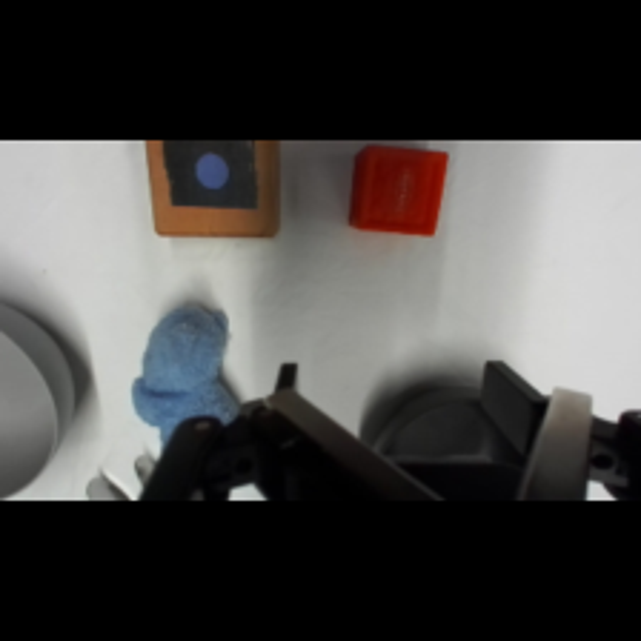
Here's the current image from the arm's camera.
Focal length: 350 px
Q1. the depth at point 141,161? A rough figure will do. Write numbers in words.
A1. twenty-seven centimetres

Q2. Tell me the distance from the viewpoint to point 379,276. A rough figure will do. Write numbers in words.
A2. thirty centimetres

Q3. Roughly how far is point 379,276 from point 141,161 in the actual scene? A rough figure will do. Write numbers in words.
A3. twenty-one centimetres

Q4. Please report the distance between the lens and point 287,178. A rough figure will do. Write numbers in words.
A4. twenty-eight centimetres

Q5. How far apart, point to point, are point 95,304 and point 52,359? A rough figure will do. Write numbers in words.
A5. five centimetres

Q6. What distance is point 559,238 from the camera at? A rough figure will do. Write numbers in words.
A6. thirty centimetres

Q7. Please tell me the depth of point 459,256 as seen from the camera. A rough figure will do. Write numbers in words.
A7. thirty centimetres

